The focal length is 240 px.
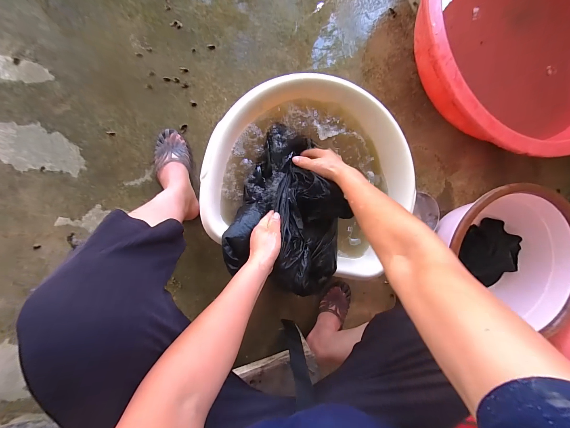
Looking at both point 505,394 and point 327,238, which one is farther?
point 327,238

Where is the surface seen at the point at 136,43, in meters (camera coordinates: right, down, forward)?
(-0.363, -0.417, 0.586)

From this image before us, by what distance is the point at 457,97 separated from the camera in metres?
0.56

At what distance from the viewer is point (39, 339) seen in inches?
8.35

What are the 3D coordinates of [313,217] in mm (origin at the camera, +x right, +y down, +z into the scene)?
(58, 8, 489)

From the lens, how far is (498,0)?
2.189 feet

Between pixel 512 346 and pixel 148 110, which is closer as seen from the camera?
pixel 512 346

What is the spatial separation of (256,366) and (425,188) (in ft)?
2.19

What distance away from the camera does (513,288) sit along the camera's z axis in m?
0.74

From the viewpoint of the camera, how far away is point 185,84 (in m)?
0.61

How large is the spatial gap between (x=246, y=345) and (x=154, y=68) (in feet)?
2.46

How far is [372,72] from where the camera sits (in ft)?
2.28

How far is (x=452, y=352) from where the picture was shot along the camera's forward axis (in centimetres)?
18.7

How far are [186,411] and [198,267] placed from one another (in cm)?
65.8

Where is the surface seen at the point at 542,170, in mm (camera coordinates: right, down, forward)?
(830, -140, 773)

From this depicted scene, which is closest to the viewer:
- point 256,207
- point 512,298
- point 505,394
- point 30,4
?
point 505,394

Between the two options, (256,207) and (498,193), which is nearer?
(256,207)

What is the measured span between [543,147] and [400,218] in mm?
574

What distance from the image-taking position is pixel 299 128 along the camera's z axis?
0.53 m

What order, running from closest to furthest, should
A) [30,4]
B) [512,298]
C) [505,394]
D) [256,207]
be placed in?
1. [505,394]
2. [256,207]
3. [30,4]
4. [512,298]

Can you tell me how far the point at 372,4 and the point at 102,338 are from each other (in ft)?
3.13

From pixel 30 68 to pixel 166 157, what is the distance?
37.3 cm

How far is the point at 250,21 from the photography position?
630mm
